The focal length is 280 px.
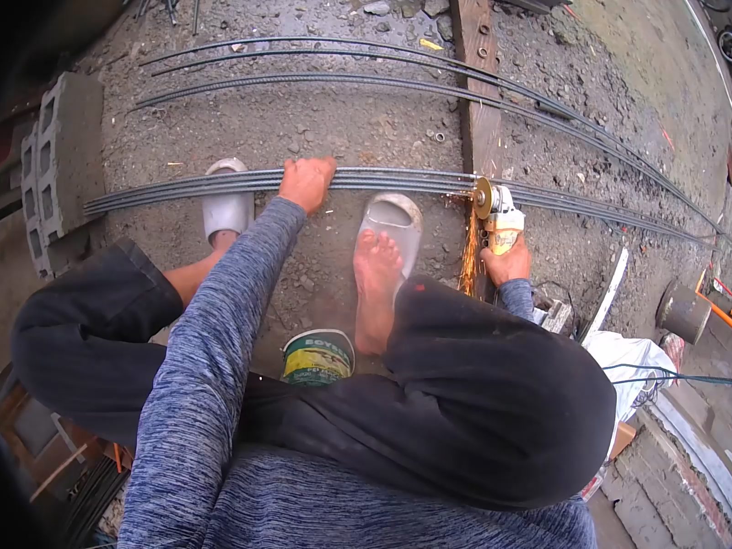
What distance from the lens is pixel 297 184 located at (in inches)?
16.21

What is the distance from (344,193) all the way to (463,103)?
313 millimetres

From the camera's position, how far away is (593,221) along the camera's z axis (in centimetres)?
64.5

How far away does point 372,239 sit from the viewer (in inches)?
21.41

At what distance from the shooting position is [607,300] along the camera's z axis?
2.071 ft

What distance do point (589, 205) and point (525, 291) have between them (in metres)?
0.477

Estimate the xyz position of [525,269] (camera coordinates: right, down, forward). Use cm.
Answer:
(29.7, -0.9, 46.9)

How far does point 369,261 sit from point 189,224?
1.380 ft

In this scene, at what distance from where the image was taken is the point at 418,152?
538 mm

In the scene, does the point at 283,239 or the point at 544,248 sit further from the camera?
the point at 544,248

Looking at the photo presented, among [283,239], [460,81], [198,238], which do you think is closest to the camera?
[283,239]

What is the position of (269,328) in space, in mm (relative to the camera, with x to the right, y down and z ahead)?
(-242, 133, 661)

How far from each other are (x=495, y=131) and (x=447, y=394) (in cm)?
52.8

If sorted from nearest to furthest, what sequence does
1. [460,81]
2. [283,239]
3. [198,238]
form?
[283,239], [460,81], [198,238]

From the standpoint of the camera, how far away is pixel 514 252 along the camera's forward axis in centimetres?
47.3

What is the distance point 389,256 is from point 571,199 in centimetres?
55.7

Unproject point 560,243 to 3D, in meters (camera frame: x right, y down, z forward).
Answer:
(0.557, -0.091, 0.667)

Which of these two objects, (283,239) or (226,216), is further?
(226,216)

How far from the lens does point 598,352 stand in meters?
0.634

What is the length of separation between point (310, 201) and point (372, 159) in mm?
200

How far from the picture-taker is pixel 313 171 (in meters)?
0.422

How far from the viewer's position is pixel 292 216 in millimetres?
374
